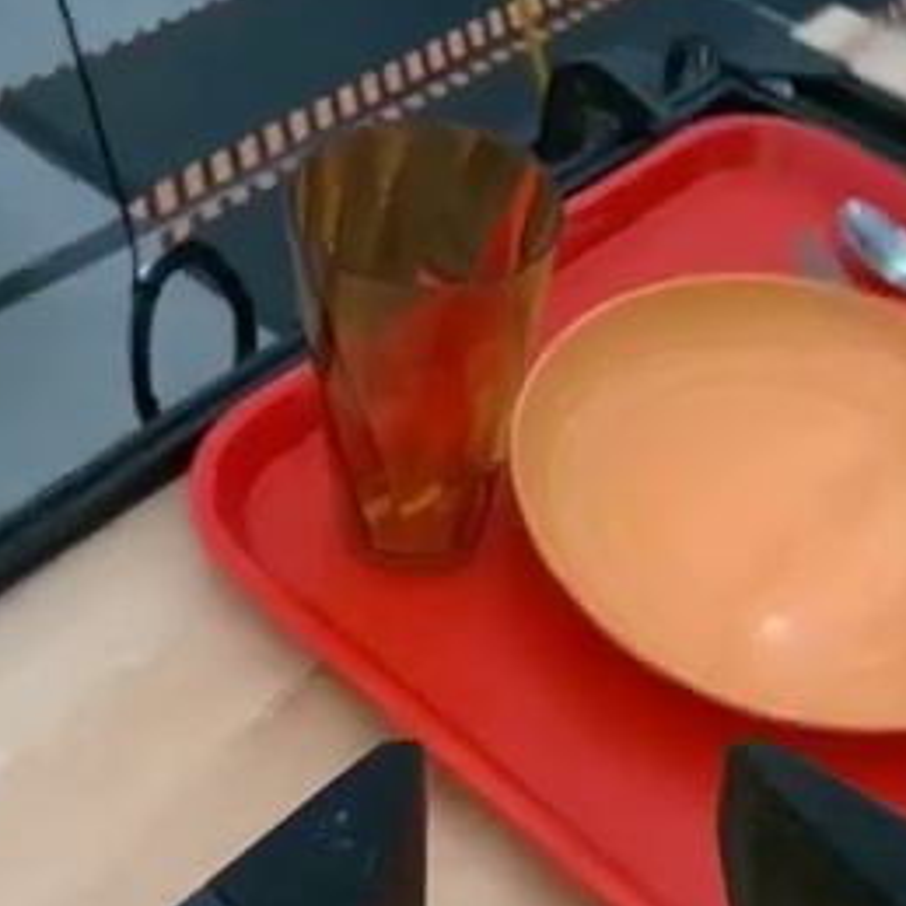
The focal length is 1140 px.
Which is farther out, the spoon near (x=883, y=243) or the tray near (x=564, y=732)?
the spoon
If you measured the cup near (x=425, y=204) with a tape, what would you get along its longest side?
about 0.165m
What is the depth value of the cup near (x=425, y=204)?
about 0.398m
